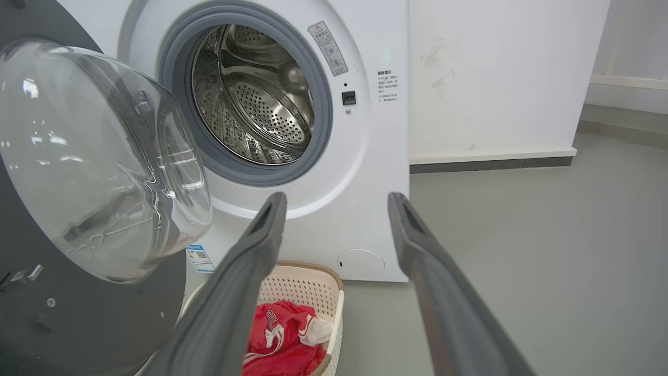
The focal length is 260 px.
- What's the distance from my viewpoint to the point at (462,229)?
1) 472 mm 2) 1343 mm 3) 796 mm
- 3) 796 mm
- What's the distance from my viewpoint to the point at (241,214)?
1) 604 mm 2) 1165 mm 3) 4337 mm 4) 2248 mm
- 1) 604 mm
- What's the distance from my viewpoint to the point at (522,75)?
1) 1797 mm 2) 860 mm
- 2) 860 mm
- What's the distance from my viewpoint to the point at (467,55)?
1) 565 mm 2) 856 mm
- 2) 856 mm
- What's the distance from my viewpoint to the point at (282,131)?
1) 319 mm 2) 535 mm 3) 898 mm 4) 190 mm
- 3) 898 mm
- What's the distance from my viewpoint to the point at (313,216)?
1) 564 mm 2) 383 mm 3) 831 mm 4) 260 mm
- 1) 564 mm
